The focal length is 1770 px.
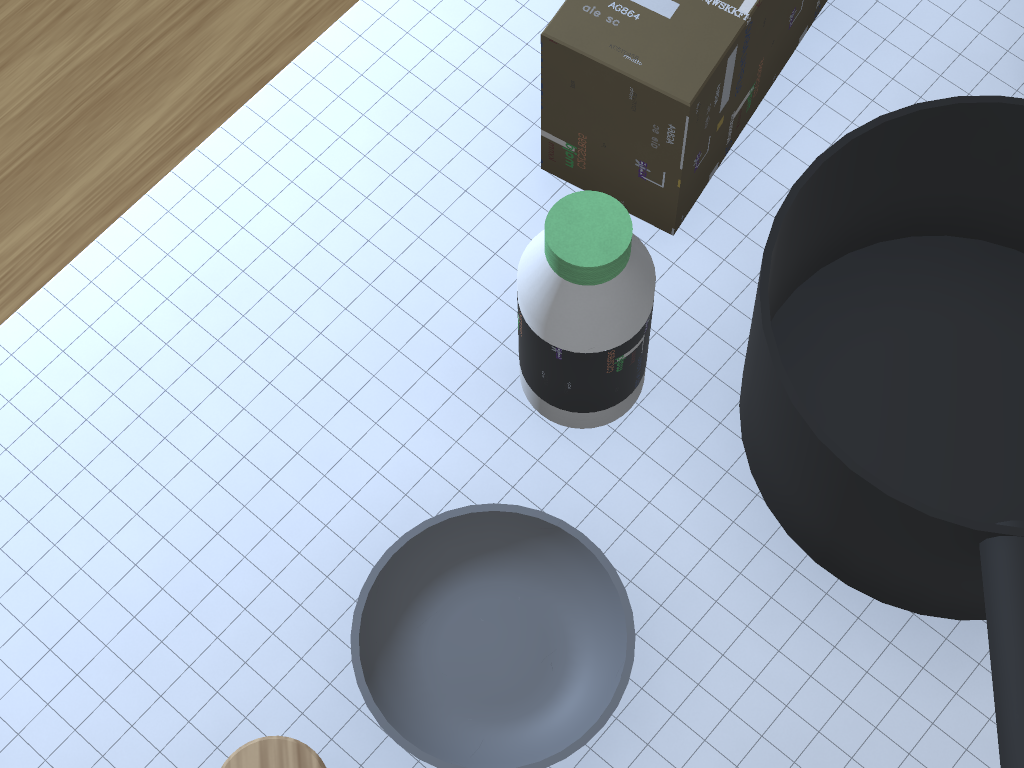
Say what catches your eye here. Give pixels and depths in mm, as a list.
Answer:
- bottle [584, 312]: 614 mm

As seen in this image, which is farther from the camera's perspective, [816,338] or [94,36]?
[94,36]

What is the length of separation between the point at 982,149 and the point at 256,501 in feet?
1.003

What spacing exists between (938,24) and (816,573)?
26.1cm

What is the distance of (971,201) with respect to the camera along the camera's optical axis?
2.285ft

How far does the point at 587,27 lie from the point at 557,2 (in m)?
0.127

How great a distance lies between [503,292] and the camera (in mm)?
717

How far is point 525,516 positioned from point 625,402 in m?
0.064

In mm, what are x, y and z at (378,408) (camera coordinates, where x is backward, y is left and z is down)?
(-696, 52, 10)

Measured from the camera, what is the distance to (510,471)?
68.3cm

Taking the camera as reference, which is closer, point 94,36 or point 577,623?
point 577,623

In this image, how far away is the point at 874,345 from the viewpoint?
27.54 inches

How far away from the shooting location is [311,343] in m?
0.708

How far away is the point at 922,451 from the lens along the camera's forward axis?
680mm

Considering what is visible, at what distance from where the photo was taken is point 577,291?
0.609 metres

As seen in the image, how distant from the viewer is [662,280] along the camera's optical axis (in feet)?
2.356

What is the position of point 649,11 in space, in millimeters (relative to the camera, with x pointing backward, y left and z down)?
(-660, -51, -139)

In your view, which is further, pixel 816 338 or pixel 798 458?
pixel 816 338
